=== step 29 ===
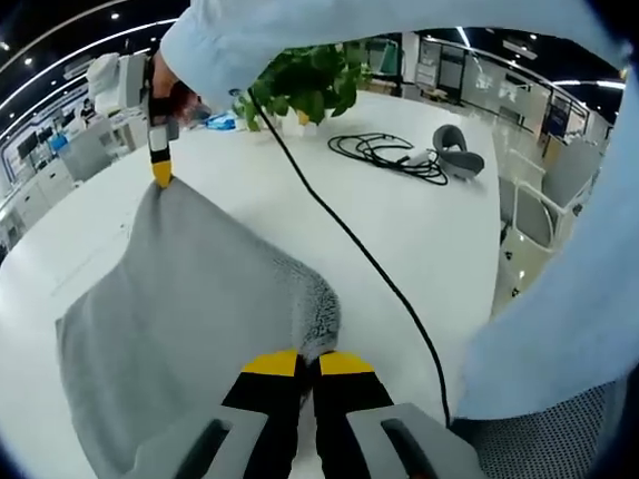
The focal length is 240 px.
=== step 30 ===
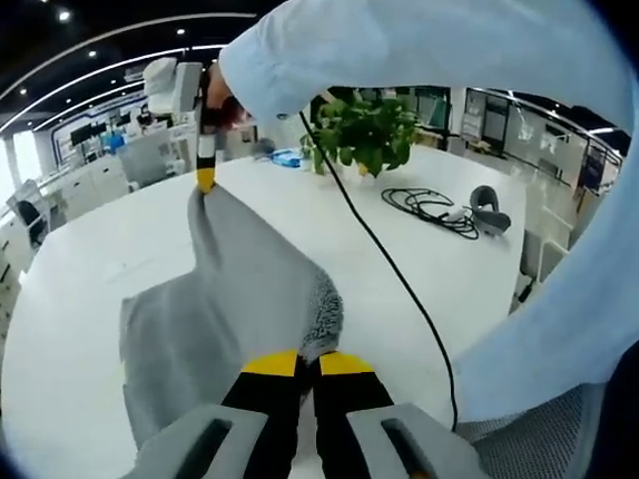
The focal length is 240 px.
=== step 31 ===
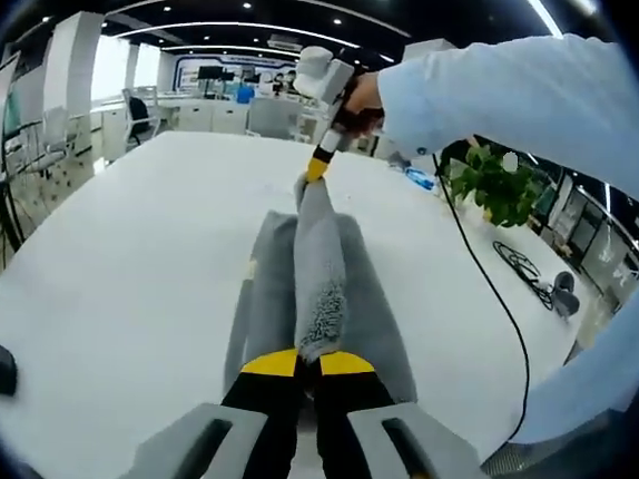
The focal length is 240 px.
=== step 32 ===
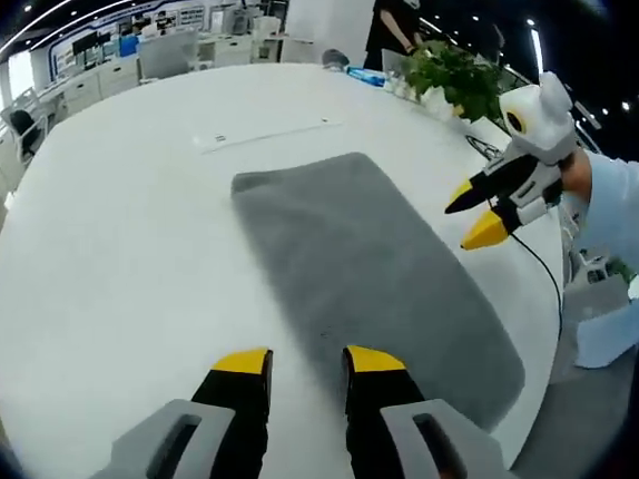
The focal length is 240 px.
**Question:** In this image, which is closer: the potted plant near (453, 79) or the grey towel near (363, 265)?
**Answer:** The grey towel.

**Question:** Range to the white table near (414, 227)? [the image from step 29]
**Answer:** Approximately 357 millimetres.

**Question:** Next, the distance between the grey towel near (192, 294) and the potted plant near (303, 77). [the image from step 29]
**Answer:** Roughly 541 millimetres.

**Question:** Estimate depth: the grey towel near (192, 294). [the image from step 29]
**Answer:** It's 218 millimetres away.

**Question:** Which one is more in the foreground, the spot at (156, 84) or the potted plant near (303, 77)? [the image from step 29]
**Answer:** The spot at (156, 84) is closer to the camera.

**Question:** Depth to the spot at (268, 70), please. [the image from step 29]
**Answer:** About 490 millimetres from the camera.

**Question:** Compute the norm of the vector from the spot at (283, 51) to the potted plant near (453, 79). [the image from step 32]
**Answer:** Approximately 3142 millimetres.

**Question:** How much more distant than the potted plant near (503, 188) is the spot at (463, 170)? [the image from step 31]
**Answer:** About 122 millimetres further away.

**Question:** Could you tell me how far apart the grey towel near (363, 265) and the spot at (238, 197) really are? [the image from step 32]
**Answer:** That's roughly 141 millimetres.

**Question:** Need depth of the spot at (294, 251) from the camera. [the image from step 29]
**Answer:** That's 316 millimetres.

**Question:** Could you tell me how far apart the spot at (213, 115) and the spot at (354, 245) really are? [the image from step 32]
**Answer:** I get 364 millimetres.

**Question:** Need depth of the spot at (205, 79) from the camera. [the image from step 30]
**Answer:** Looks like 213 millimetres.

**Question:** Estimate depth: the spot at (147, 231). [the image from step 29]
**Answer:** The camera is 264 millimetres from the spot at (147, 231).

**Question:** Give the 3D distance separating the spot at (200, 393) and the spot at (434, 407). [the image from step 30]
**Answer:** I get 279 millimetres.

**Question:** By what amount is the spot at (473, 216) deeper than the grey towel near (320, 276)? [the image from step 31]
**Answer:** Approximately 598 millimetres.

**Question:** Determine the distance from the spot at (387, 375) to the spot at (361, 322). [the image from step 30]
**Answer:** It's about 92 millimetres.

